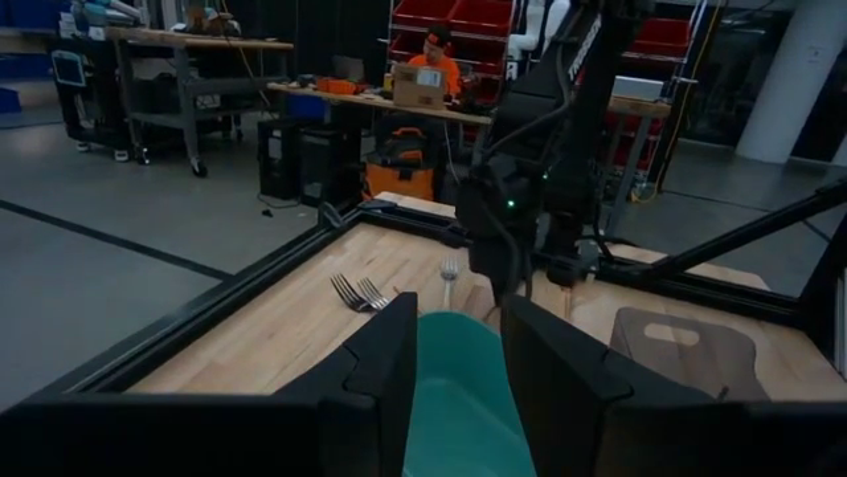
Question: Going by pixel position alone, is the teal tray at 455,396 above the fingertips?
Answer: No.

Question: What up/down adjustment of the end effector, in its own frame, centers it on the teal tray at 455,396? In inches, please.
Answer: 9 inches down.

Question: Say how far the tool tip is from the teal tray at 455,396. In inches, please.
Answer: Approx. 14 inches.

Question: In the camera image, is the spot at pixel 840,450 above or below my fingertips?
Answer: Below.

